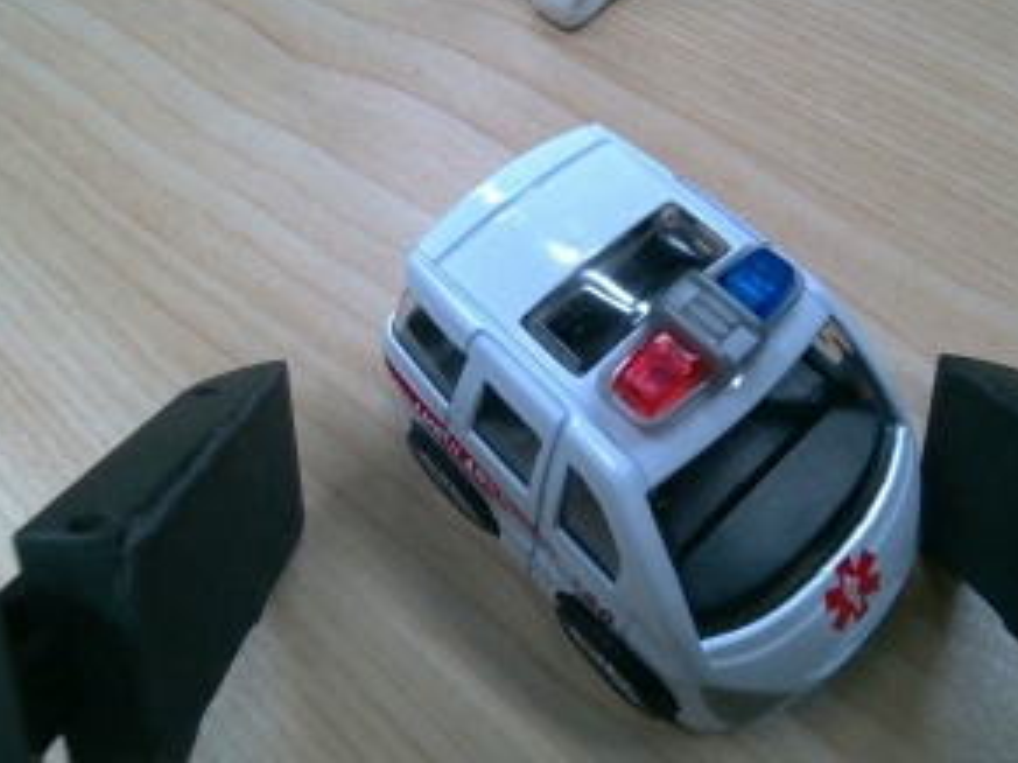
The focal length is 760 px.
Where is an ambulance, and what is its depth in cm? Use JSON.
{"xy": [645, 432], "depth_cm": 6.5}
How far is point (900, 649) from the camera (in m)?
0.09
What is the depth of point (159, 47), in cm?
14.3
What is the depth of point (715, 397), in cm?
6.6
